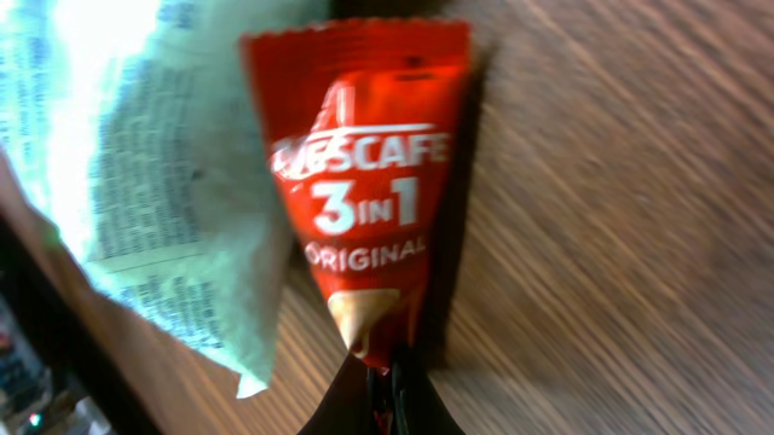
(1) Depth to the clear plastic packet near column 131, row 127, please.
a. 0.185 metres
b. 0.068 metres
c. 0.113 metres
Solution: b
